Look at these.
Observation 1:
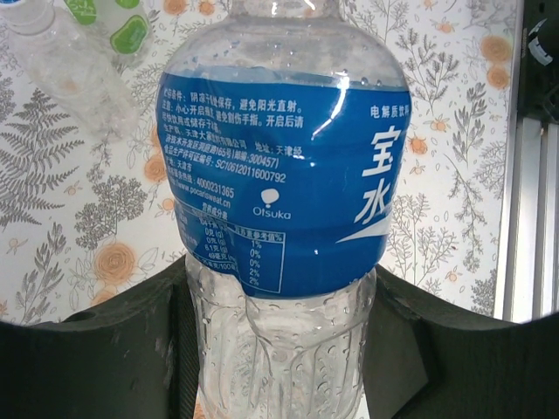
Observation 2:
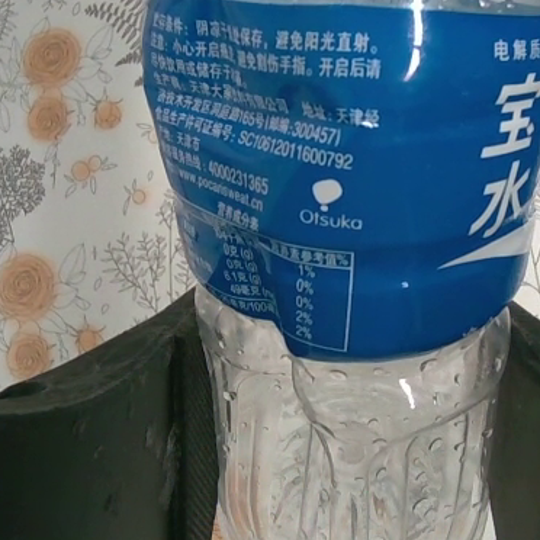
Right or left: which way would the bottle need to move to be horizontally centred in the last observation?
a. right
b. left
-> b.
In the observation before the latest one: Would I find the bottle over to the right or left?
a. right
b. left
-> b.
